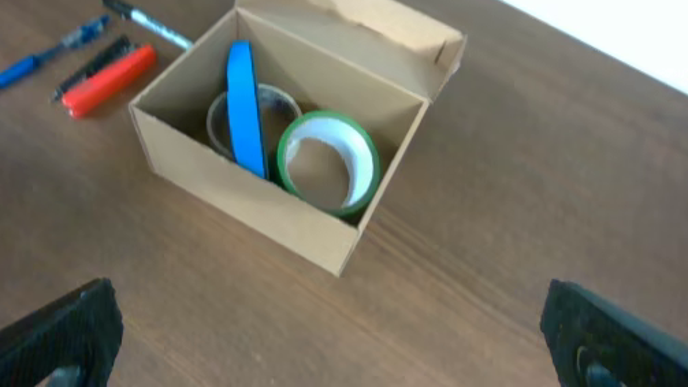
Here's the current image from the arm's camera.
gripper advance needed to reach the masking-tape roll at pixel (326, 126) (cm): 28.9
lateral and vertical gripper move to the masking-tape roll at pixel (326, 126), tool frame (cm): left: 1.0, down: 8.1
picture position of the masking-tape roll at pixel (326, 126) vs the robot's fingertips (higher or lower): higher
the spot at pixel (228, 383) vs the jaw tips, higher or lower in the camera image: lower
